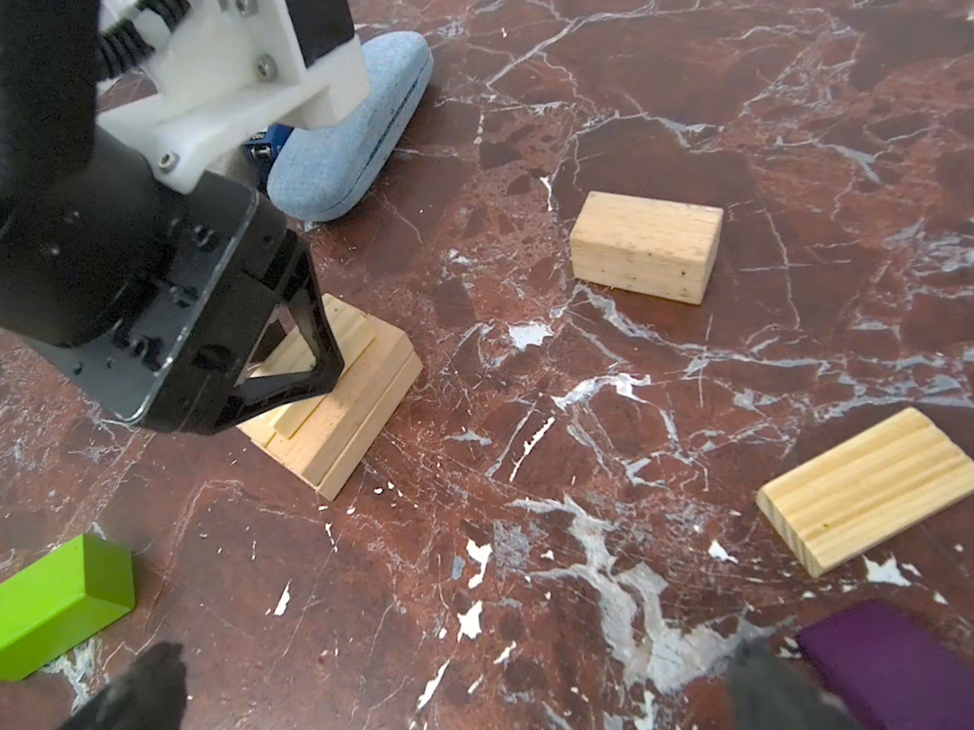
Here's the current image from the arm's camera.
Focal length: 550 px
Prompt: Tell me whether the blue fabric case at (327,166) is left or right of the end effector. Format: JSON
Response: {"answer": "left"}

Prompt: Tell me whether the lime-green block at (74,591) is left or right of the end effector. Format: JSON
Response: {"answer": "left"}

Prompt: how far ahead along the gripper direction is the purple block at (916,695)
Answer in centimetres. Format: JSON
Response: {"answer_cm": 2.9}

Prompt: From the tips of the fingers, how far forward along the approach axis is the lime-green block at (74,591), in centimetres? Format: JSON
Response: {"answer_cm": 10.6}

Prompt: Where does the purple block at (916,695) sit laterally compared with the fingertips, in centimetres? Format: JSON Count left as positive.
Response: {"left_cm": -12.6}

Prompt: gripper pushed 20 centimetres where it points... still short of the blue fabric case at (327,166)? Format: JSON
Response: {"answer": true}

